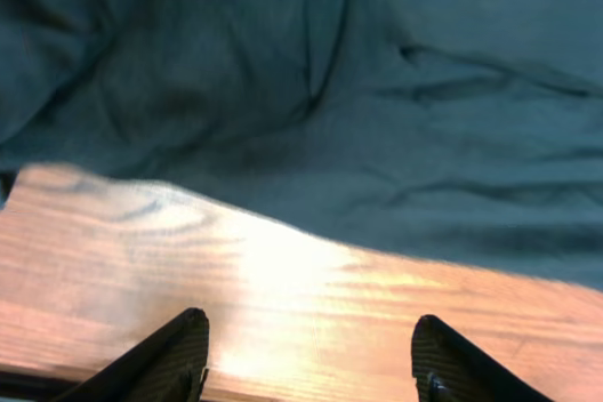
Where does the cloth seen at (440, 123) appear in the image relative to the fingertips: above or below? In the image, the cloth seen at (440, 123) is above the fingertips.
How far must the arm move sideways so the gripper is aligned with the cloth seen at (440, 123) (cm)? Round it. It's 7 centimeters right.
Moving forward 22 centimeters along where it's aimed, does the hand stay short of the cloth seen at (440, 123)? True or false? false
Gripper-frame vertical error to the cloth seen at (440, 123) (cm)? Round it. It's 2 centimeters up.
